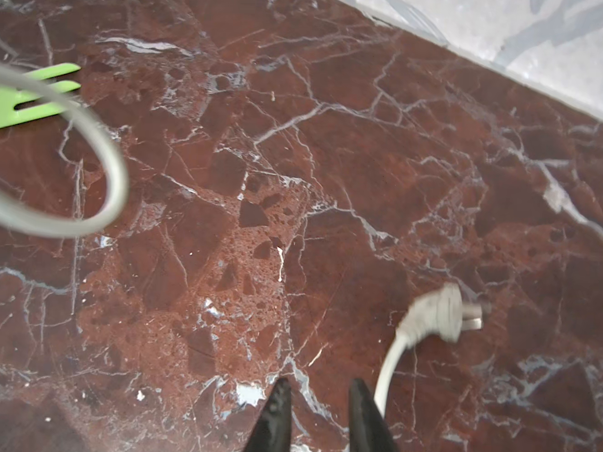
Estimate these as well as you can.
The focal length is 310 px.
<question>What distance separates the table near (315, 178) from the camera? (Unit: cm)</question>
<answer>I'd say 28.2 centimetres.</answer>
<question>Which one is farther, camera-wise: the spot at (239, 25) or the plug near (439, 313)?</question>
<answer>The spot at (239, 25), it's more distant.</answer>
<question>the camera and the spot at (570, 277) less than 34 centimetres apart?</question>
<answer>yes</answer>
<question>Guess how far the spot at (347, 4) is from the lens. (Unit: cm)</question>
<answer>36.2 centimetres.</answer>
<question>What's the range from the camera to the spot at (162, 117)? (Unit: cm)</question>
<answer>About 32.1 centimetres from the camera.</answer>
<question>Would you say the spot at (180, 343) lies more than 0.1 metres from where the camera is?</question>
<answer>yes</answer>
